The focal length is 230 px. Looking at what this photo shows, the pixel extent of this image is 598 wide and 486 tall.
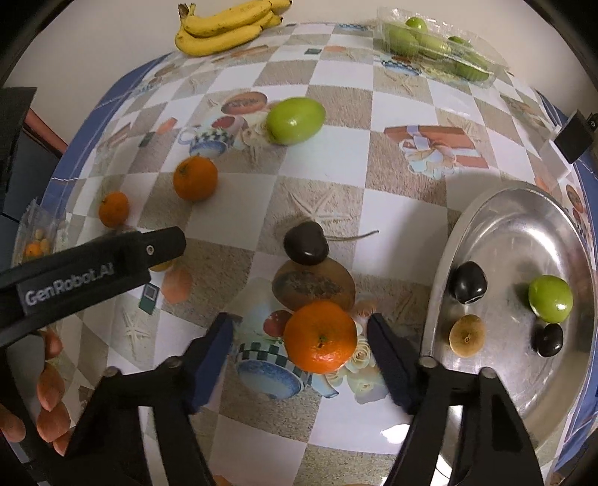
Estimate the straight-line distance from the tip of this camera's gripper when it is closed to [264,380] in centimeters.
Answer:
5.0

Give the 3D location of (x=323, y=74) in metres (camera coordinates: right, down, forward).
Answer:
(0.028, -0.204, 0.194)

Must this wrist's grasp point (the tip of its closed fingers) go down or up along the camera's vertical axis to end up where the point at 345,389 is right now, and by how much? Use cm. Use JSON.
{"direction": "down", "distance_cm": 4.7}

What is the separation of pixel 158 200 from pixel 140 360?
0.147m

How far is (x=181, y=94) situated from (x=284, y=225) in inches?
10.55

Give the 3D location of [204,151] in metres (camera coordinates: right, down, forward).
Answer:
(-0.090, -0.102, 0.190)

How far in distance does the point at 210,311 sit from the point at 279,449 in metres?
0.113

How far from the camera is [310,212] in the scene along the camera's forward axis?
158 millimetres

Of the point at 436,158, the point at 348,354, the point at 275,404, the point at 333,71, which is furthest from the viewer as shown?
the point at 333,71

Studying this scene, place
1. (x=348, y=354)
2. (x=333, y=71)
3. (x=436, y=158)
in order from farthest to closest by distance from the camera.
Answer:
(x=333, y=71)
(x=436, y=158)
(x=348, y=354)

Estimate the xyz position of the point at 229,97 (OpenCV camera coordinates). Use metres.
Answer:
(-0.078, -0.181, 0.206)

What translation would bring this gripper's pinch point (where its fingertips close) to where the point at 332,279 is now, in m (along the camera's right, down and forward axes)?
(0.021, -0.023, 0.016)

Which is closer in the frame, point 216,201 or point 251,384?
point 251,384

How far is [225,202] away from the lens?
0.171 metres

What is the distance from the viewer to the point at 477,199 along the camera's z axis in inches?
4.34

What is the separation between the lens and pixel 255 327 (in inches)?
5.63

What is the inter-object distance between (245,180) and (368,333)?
142mm

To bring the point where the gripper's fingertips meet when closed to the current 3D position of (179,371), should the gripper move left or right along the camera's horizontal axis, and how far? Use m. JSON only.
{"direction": "left", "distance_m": 0.043}

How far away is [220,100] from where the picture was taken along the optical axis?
20.8 centimetres

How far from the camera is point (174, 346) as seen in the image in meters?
0.147

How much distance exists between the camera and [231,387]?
5.32 inches

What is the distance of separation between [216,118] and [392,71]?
0.209 meters

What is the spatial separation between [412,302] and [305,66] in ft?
0.893

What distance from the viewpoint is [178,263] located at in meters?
0.164

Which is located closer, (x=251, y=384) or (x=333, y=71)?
(x=251, y=384)

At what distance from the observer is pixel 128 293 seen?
16.4 centimetres
